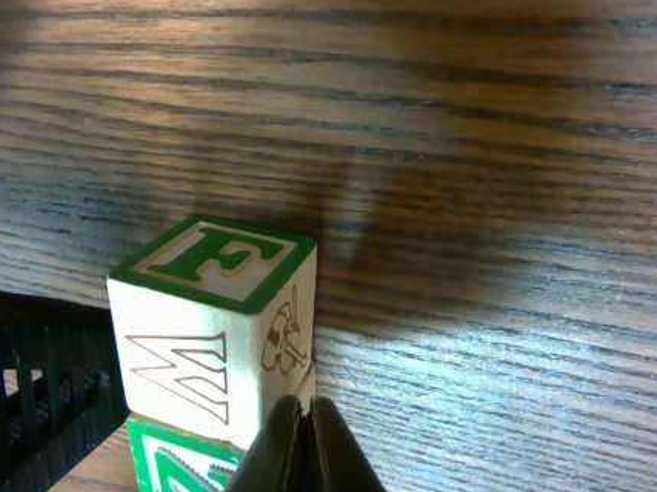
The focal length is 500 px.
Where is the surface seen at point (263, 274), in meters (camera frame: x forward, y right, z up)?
(0.088, -0.012, -0.005)

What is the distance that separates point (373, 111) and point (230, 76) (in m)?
0.028

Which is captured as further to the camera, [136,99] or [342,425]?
[136,99]

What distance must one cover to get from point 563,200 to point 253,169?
0.185ft

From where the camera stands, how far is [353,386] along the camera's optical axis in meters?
0.115

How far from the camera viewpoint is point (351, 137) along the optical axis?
0.090 m

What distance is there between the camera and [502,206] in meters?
0.087

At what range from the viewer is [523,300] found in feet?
0.307

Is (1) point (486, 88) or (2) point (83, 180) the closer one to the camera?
(1) point (486, 88)

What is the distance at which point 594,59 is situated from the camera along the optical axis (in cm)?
7.4

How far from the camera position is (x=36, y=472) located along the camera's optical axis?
8.9cm

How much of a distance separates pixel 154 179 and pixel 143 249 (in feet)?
0.074

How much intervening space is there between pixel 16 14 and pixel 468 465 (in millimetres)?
139

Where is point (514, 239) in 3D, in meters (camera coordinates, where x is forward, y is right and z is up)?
(0.089, 0.033, 0.001)

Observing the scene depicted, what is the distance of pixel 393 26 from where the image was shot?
0.264ft

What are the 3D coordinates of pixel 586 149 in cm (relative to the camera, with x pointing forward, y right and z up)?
(8.0, 4.0, 1.5)

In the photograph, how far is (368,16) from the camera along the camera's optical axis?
81 mm

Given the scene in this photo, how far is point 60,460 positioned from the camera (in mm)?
93

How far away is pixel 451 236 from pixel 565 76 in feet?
0.104

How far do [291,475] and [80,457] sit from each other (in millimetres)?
54

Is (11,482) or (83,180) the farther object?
(83,180)
